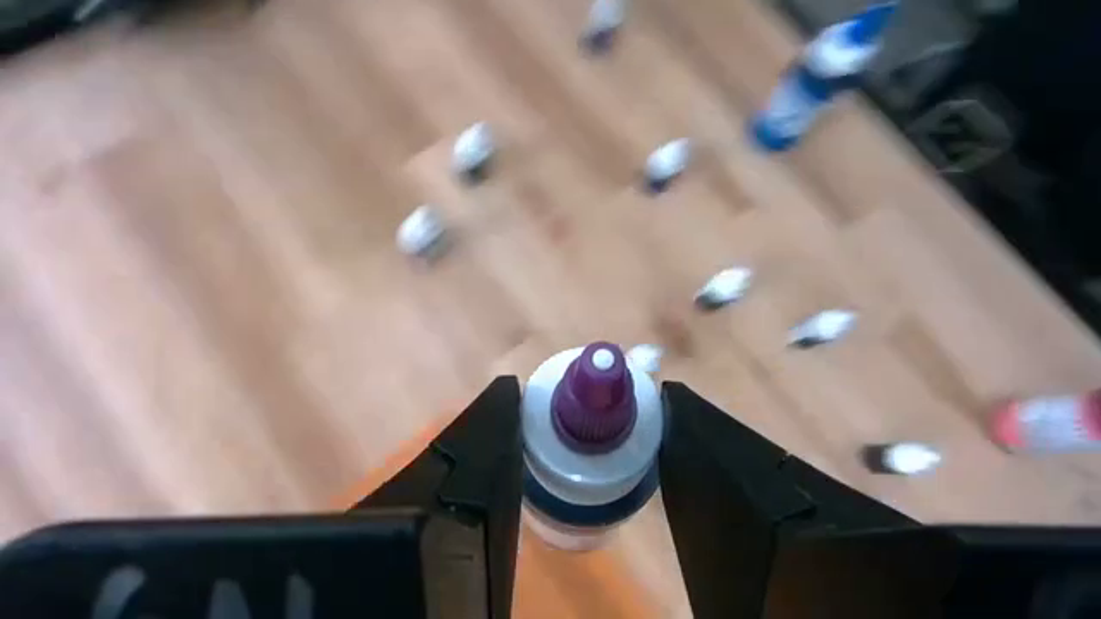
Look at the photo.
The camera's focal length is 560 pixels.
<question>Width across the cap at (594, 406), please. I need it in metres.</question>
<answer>Just about 0.013 m.</answer>
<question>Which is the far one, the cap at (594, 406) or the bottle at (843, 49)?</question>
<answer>That would be the bottle.</answer>
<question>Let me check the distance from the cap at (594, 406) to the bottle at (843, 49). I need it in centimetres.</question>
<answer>Approximately 33.1 cm.</answer>
